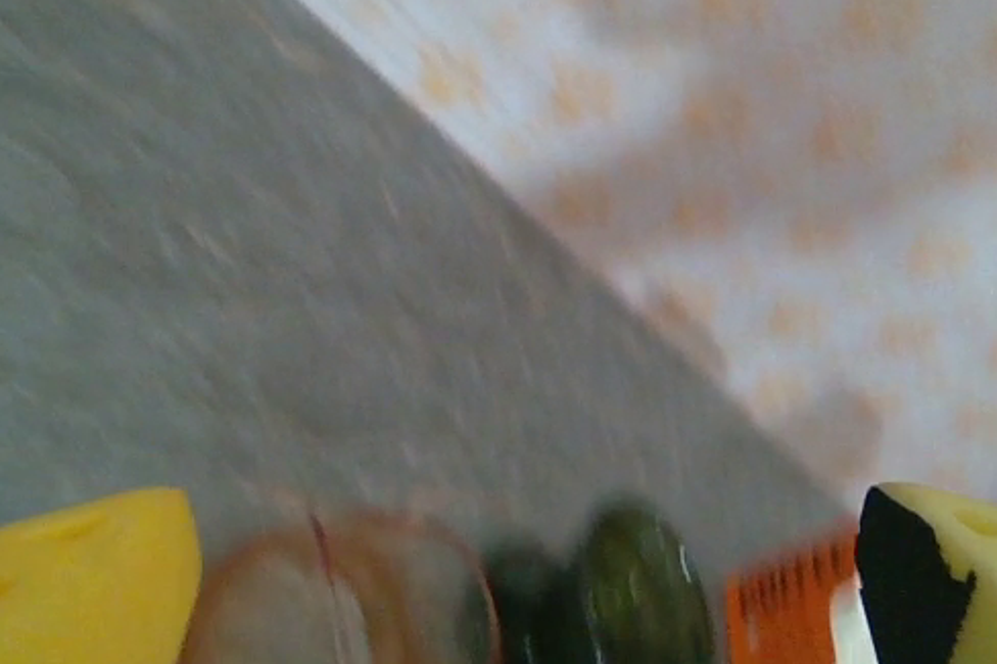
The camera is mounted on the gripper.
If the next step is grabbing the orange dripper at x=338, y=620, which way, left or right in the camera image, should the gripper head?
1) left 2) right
1)
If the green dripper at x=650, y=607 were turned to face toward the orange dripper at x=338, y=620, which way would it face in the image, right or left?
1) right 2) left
2)
